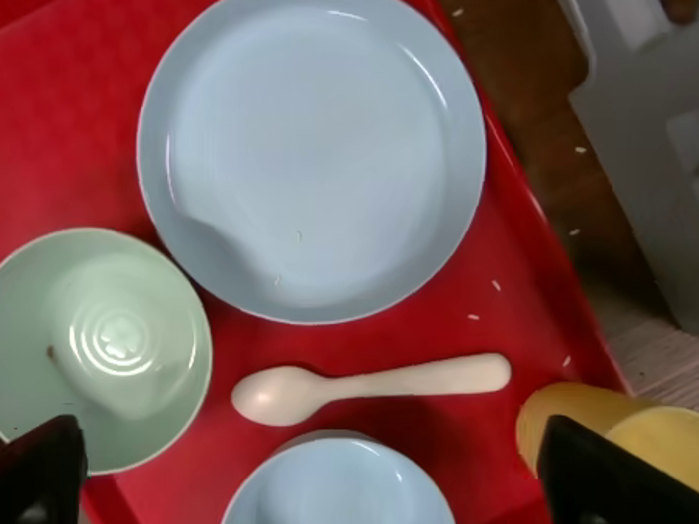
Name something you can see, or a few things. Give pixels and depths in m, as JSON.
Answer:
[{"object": "pale-green bowl", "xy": [90, 348], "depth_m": 0.268}, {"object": "red tray", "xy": [6, 169], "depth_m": 0.270}, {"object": "light-blue bowl", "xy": [338, 495], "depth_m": 0.288}]

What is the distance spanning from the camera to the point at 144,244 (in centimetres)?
23.2

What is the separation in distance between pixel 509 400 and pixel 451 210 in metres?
0.12

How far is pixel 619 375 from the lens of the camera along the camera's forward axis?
0.29m

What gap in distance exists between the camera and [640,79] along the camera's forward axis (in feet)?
0.81

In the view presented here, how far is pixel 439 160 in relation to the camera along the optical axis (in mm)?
283

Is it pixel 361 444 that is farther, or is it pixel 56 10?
pixel 56 10

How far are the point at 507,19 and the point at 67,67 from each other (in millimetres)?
251

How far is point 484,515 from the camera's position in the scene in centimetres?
29.7

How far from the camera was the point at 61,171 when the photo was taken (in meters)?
0.27

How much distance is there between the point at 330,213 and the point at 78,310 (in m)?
0.15

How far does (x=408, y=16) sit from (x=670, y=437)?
23.6 centimetres

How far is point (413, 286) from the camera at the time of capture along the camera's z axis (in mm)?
269

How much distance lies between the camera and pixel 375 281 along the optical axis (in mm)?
282

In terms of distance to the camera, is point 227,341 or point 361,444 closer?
point 361,444

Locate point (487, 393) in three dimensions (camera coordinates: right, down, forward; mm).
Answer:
(79, 76, 295)

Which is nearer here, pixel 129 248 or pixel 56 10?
pixel 129 248

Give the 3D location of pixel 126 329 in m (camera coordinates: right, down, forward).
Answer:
(-0.125, 0.038, 0.273)
